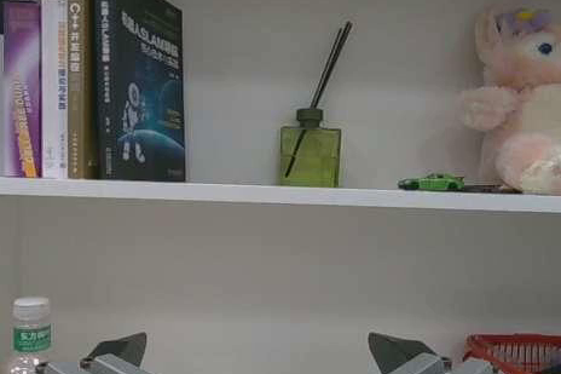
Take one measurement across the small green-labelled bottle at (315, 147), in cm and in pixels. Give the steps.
Actual span ≈ 8.8 cm
Edges: (281, 146), (340, 148)
Apparent span = √((340 − 281)² + (148 − 146)²) = 59 px
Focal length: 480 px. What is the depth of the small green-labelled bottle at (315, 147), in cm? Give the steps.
Depth = focal length × actual span ÷ apparent span = 480 × 8.8 ÷ 59 = 71.6 cm
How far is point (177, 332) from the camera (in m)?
0.767
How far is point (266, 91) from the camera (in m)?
0.732
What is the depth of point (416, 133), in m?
0.748
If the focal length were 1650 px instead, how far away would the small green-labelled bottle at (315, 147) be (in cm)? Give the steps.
Depth = focal length × actual span ÷ apparent span = 1650 × 8.8 ÷ 59 = 246.1 cm
